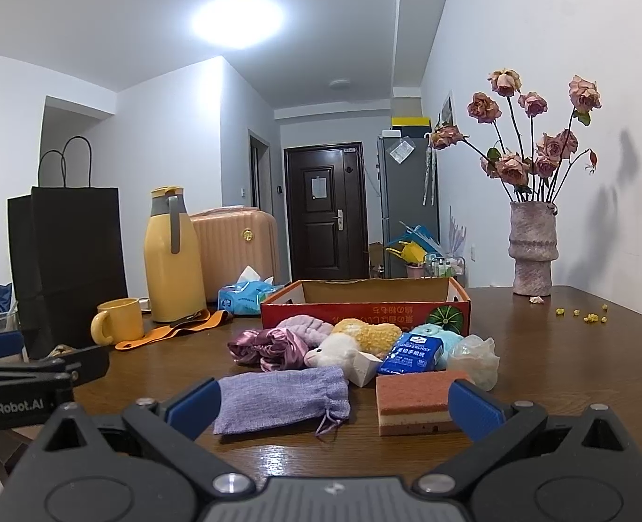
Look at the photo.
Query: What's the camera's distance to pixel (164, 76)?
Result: 303.7 centimeters from the camera.
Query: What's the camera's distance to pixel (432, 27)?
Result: 230.4 centimeters from the camera.
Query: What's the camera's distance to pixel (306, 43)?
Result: 290.9 centimeters from the camera.
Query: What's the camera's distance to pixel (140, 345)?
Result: 57.7 centimeters from the camera.
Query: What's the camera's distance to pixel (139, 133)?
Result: 311.7 centimeters from the camera.
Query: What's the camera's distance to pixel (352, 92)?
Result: 425.1 centimeters from the camera.
